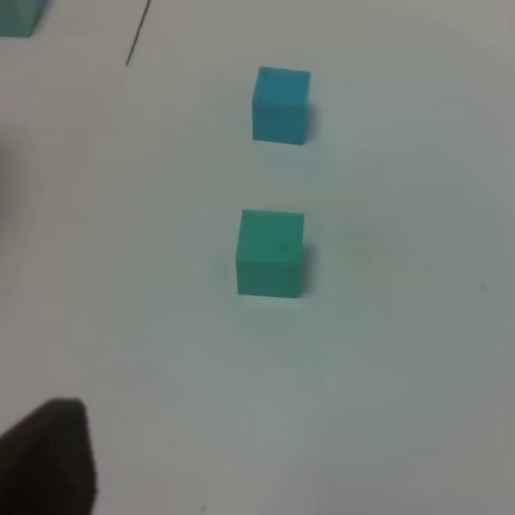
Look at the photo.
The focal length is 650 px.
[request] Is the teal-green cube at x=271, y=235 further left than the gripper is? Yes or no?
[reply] Yes
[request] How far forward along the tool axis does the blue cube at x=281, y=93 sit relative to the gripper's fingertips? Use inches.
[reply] Roughly 15.7 in
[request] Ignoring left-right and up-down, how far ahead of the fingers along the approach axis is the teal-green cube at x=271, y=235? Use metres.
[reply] Roughly 0.280 m
